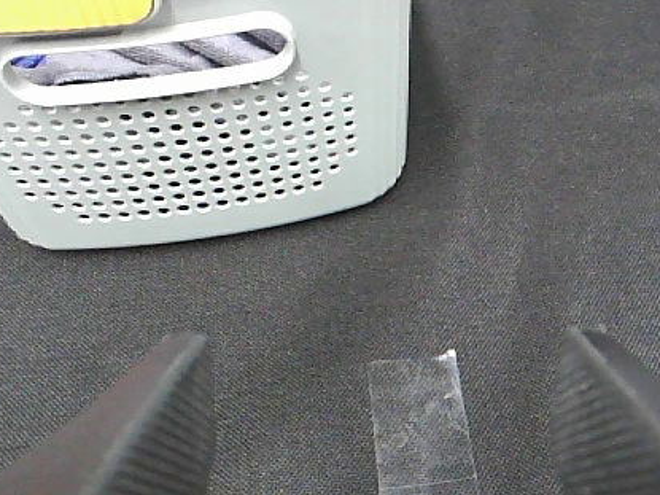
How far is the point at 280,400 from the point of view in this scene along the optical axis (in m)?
0.392

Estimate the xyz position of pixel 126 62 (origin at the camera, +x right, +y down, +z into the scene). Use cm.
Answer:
(-9.0, -8.2, 34.9)

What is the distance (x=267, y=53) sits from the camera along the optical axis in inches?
13.63

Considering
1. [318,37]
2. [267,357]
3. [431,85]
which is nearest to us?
[318,37]

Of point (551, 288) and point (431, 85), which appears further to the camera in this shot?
point (431, 85)

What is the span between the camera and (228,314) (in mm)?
423

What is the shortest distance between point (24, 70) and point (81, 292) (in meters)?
0.141

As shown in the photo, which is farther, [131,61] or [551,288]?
[551,288]

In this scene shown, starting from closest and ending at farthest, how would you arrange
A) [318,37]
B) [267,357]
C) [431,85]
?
1. [318,37]
2. [267,357]
3. [431,85]

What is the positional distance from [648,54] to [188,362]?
490 mm

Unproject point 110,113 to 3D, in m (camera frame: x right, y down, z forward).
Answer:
(-0.098, -0.060, 0.357)

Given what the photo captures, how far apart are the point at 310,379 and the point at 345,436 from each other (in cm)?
3.4

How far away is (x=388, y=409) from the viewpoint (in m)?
0.384

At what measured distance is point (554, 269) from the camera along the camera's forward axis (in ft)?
1.381

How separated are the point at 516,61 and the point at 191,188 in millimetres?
247

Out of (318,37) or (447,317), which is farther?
(447,317)

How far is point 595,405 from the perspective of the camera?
0.102 meters

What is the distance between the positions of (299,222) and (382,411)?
0.407 ft

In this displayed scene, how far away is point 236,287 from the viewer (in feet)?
1.418

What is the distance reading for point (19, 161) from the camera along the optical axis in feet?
1.258

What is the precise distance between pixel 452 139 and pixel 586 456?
1.280 feet

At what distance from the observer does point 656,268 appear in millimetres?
416

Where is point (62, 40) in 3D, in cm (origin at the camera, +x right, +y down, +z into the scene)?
(-10.6, -8.3, 31.6)
